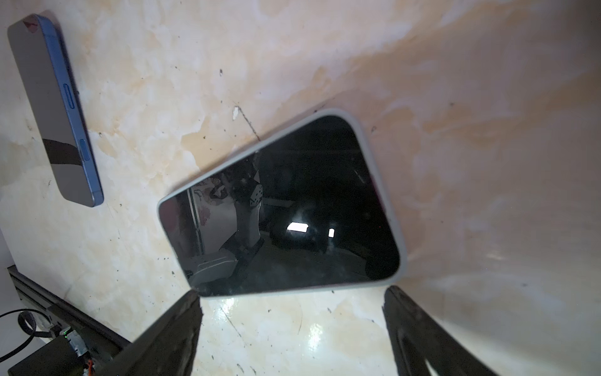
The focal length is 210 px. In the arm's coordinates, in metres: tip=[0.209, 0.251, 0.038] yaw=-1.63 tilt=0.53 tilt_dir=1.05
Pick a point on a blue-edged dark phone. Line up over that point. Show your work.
Blue-edged dark phone: pixel (55, 91)
Going straight down, the gripper lands at: (304, 275)
Error right in the picture ≈ -0.218 m
Error up in the picture ≈ 0.093 m
Picture right, in the arm's axes = (cos(yaw), sin(yaw)) = (cos(-1.63), sin(-1.63)) = (-0.059, -0.998)
Picture up, in the arm's axes = (-sin(yaw), cos(yaw)) = (0.998, -0.059)
Move = error right * picture right + error up * picture up = -0.218 * (-0.059, -0.998) + 0.093 * (0.998, -0.059) = (0.106, 0.212) m
Target = tip + move = (0.209, 0.251) + (0.106, 0.212) = (0.315, 0.463) m
Length of the move = sqrt(0.106^2 + 0.212^2) = 0.237 m
Lined up before moving (within 0.02 m)? 0.237 >= 0.02, so no
